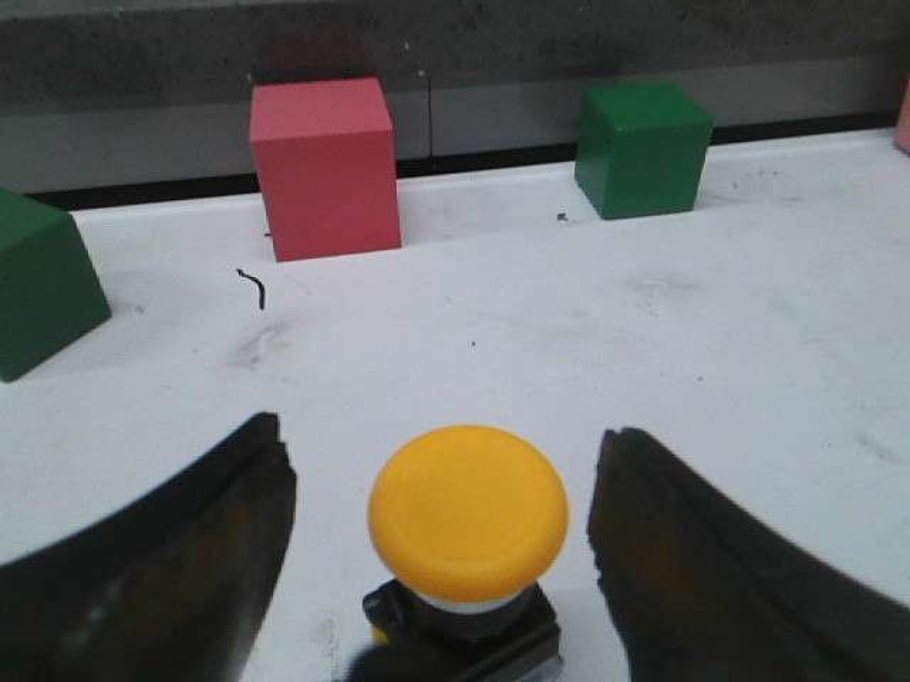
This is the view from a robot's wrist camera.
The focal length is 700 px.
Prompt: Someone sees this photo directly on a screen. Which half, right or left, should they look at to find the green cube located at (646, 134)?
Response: right

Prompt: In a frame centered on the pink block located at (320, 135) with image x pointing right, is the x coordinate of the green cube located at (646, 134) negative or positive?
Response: positive

